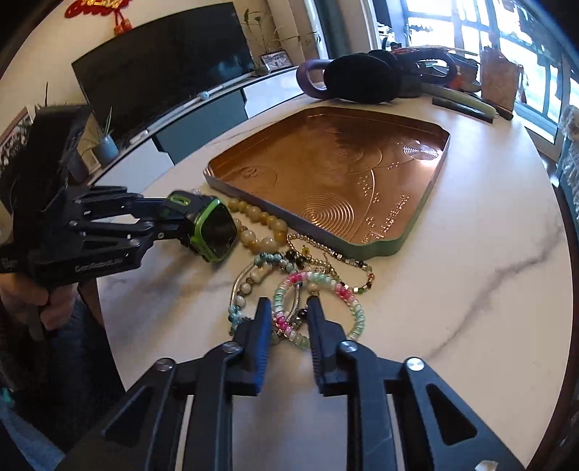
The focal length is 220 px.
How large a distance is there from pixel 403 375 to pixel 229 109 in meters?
1.422

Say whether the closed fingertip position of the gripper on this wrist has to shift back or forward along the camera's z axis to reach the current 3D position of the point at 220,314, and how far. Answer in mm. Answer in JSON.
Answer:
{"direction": "forward", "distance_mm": 19}

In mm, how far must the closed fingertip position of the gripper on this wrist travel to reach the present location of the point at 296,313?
6

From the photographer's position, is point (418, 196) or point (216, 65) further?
point (216, 65)

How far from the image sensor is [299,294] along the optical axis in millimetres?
139

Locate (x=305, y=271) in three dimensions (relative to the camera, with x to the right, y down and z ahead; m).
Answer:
(0.011, 0.016, 0.144)

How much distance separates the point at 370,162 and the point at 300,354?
20.3 cm

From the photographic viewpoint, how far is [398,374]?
6.5cm

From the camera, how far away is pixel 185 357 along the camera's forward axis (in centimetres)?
13.1

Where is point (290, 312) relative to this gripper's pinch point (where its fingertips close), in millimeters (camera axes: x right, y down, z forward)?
(0, 4, 3)

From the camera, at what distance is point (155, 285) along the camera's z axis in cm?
18.1

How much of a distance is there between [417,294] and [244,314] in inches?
4.55

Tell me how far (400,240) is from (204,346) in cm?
15.3

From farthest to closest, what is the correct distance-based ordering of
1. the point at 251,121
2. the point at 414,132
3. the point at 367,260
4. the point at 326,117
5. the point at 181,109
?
1. the point at 181,109
2. the point at 251,121
3. the point at 326,117
4. the point at 414,132
5. the point at 367,260

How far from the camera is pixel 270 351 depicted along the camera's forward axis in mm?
125

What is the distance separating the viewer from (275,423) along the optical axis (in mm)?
95

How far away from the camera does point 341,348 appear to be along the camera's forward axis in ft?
0.249

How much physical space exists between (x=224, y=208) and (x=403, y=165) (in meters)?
0.189

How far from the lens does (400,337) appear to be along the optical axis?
0.110 m

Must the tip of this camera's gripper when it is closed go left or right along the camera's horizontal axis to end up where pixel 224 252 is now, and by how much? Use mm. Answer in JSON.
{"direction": "left", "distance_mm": 51}

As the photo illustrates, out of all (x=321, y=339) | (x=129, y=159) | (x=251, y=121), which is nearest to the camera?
(x=321, y=339)

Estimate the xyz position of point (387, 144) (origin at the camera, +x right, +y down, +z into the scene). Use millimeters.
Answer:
(125, -129, 241)

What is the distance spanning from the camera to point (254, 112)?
4.138 feet

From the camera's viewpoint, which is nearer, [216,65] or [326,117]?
[326,117]

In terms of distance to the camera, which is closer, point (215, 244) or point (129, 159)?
point (215, 244)

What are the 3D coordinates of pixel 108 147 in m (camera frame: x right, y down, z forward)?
(-0.865, -0.476, 0.730)

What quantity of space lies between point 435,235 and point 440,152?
147 millimetres
